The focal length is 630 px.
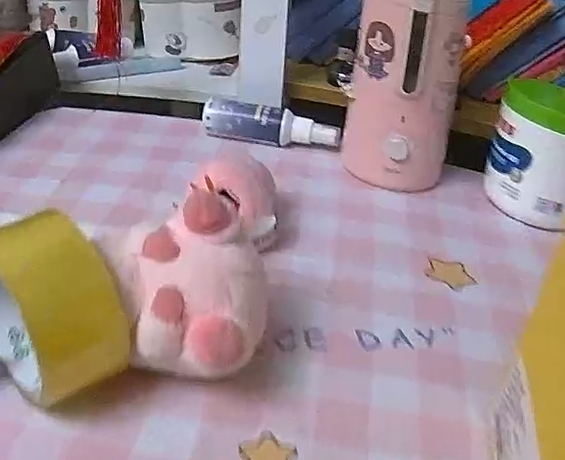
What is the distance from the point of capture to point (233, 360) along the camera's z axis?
278mm

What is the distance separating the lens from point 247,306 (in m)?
0.283

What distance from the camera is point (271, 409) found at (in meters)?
0.297

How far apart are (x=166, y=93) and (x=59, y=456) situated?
0.483 meters

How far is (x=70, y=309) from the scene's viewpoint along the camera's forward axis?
249 millimetres

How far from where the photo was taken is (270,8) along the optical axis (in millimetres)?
536

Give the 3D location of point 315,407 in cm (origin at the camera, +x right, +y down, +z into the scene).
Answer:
(1.7, 8.5, 30.0)

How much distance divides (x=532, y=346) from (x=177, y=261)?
162 millimetres

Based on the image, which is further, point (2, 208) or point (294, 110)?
point (294, 110)

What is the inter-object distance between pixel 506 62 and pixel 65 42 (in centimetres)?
48.2

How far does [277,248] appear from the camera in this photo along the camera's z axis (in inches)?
16.44

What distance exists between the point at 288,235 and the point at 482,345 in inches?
5.87

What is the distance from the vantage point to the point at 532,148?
468mm

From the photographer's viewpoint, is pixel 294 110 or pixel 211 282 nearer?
pixel 211 282

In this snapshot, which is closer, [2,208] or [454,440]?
[454,440]

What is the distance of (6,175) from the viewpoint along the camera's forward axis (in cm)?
47.6

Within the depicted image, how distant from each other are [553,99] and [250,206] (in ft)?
0.940

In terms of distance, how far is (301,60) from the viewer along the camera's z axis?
0.628m

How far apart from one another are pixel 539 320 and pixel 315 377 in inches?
4.68

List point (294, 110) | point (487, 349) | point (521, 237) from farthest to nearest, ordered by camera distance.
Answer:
point (294, 110), point (521, 237), point (487, 349)

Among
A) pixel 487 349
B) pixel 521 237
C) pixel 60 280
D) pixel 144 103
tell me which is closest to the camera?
pixel 60 280

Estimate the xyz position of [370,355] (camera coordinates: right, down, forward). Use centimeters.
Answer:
(4.9, 6.7, 33.9)

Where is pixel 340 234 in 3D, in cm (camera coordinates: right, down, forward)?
(4.0, 0.2, 44.2)
